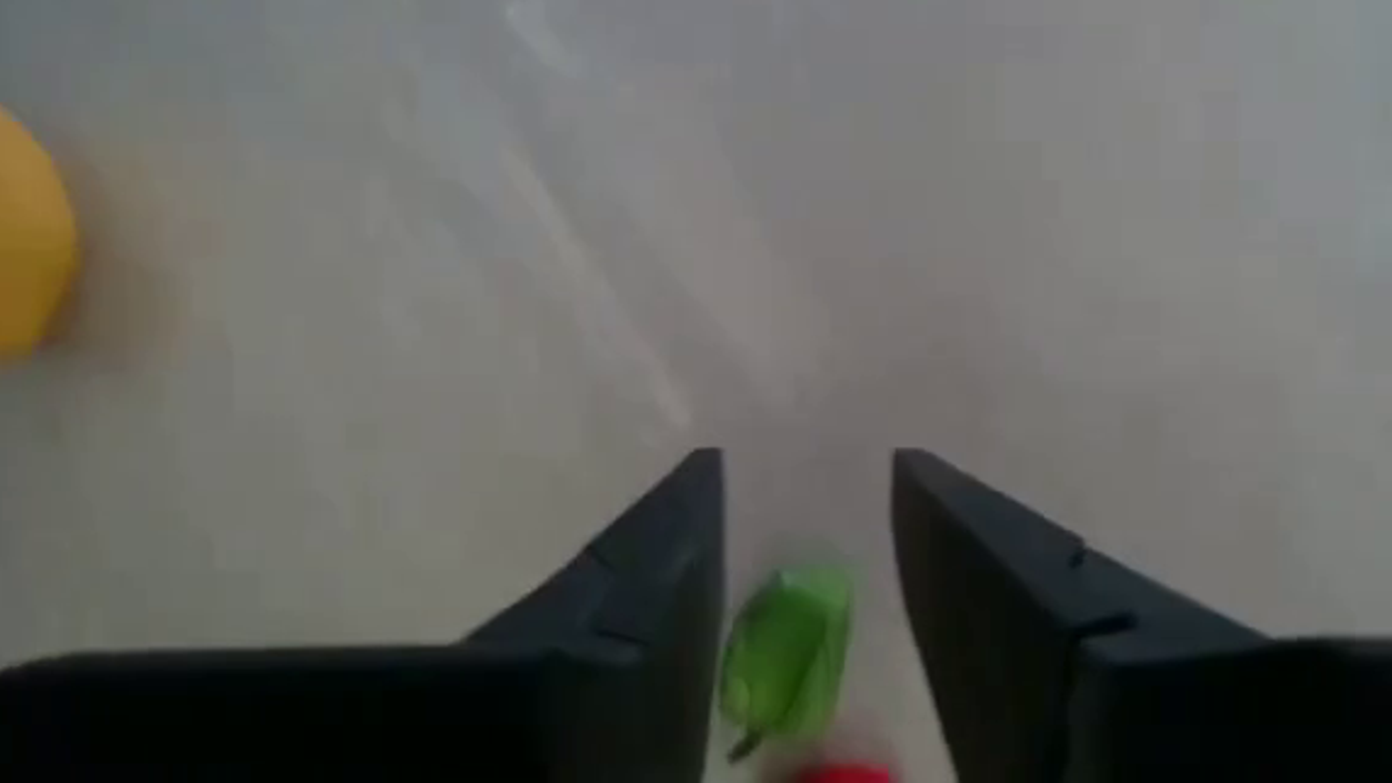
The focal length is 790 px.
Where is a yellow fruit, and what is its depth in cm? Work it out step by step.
Pixel: (15, 234)
Edges: (15, 120), (15, 353)
Size in pixels = 353 - 120 = 233 px
Actual size ≈ 6.1 cm
Distance from the camera = focal length * actual size / size in pixels = 790 * 6.1 / 233 = 20.7 cm
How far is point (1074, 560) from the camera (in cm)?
7.3
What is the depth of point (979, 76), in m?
0.191
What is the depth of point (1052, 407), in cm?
18.3
